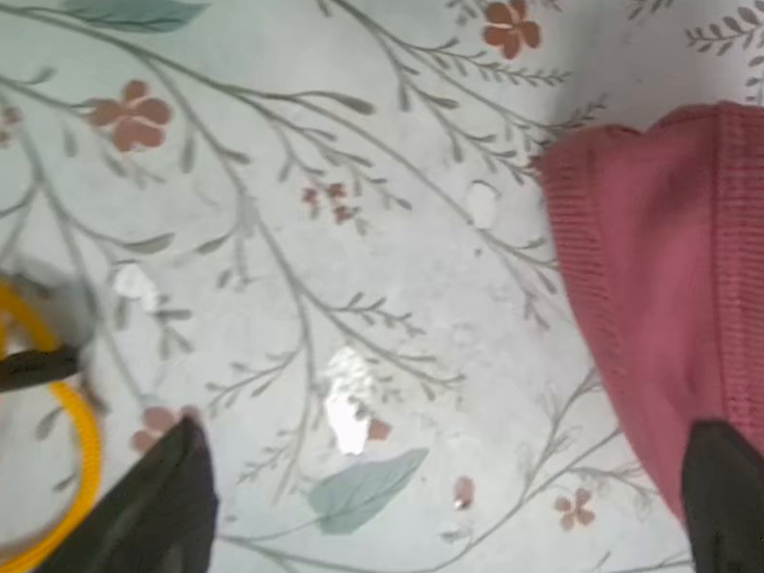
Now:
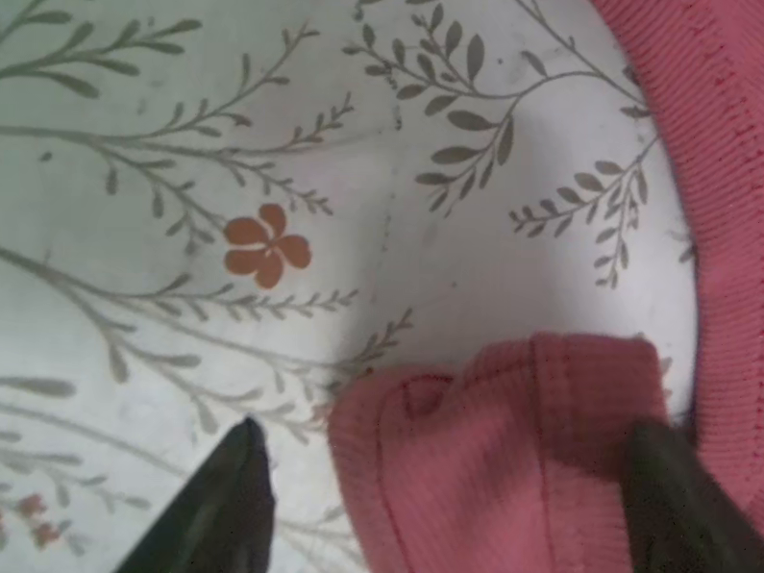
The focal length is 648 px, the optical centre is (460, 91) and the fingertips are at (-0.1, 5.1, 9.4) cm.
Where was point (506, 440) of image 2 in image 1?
[687, 167]
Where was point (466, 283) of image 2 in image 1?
[648, 81]
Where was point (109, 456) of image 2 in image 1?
[390, 164]
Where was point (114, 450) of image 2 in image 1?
[394, 161]
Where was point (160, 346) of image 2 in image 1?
[432, 89]
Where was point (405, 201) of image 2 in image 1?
[610, 9]
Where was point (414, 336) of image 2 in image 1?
[607, 114]
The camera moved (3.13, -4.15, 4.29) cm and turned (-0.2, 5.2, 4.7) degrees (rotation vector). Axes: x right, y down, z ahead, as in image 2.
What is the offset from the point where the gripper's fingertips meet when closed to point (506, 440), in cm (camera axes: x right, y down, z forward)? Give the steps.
Same point in image 1: (687, 167)
Lens distortion: small
Corrected for the turn = (687, 167) rotated by (0.2, -5.2, -4.7) degrees = (628, 147)
Disparity in y = 147 - 440 = -293 px
Pixels from centre = 147 - 91 = 56 px
Depth = (focal length * move down - pixels from centre * move ahead) / disparity = (648 * (-4.15) - 56 * 4.29) / (-293) = (-2689.2 - 240.24) / (-293) = -2929.44 / (-293) = 10.0 cm
Right of the camera ~ 0.7 cm
Down from the camera ~ 5.1 cm
From the fingertips = (right, down, depth) - fingertips = (0.7, 5.1, 10.0) - (-0.1, 5.1, 9.4) = (0.8, 0.0, 0.6) cm
Between the fingers? maybe
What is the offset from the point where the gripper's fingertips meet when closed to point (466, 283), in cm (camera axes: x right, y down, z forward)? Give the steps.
Same point in image 1: (648, 81)
Lens distortion: small
Corrected for the turn = (648, 81) rotated by (0.2, -5.2, -4.7) degrees = (584, 66)
Disparity in y = 66 - 283 = -217 px
Pixels from centre = 66 - 91 = -25 px
Depth = (focal length * move down - pixels from centre * move ahead) / disparity = (648 * (-4.15) - (-25) * 4.29) / (-217) = (-2689.2 - (-107.25)) / (-217) = -2581.95 / (-217) = 11.9 cm
Right of the camera ~ 0.1 cm
Down from the camera ~ 3.3 cm
From the fingertips = (right, down, depth) - fingertips = (0.1, 3.3, 11.9) - (-0.1, 5.1, 9.4) = (0.2, -1.8, 2.5) cm
Between the fingers? no
